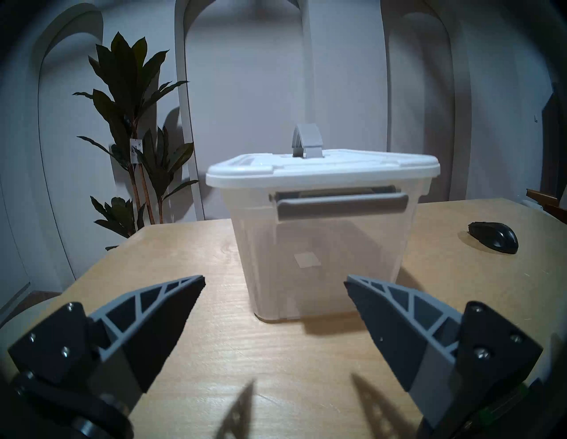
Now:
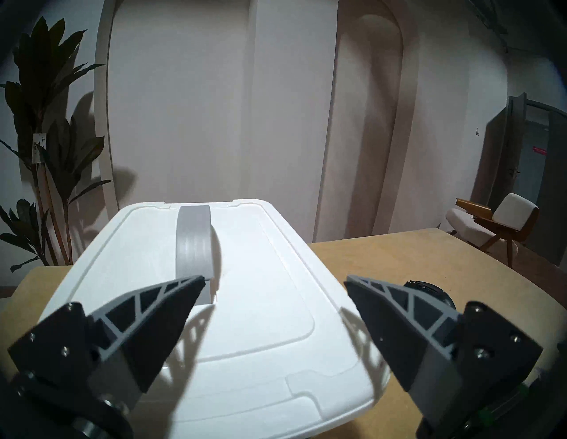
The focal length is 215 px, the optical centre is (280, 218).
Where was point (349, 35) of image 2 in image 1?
[397, 34]
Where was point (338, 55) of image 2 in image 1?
[389, 52]
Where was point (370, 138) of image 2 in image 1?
[432, 129]
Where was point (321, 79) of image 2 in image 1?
[377, 76]
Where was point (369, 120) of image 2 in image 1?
[429, 112]
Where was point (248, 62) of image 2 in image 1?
[308, 70]
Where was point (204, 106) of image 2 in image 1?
[272, 113]
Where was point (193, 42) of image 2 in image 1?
[258, 59]
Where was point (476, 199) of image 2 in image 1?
[545, 192]
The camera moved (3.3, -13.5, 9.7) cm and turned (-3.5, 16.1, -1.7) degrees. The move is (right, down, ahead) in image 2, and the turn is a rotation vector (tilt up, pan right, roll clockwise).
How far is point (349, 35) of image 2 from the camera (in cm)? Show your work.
Match in image 1: (397, 34)
Lens distortion: too large to triangulate
Depth ≈ 136.9 cm
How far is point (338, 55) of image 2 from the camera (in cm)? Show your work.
Match in image 1: (389, 52)
Lens distortion: too large to triangulate
Depth ≈ 139.8 cm
